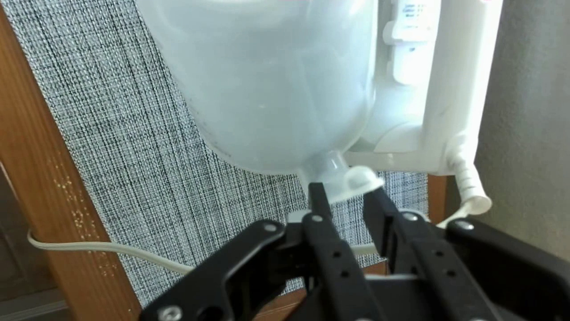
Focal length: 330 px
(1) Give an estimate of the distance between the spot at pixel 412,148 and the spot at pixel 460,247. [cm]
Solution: Roughly 12.7 cm
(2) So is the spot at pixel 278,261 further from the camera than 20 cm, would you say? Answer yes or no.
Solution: No
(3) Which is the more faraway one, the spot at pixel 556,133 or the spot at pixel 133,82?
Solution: The spot at pixel 556,133
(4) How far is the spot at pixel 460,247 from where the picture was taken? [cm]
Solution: Roughly 11.7 cm
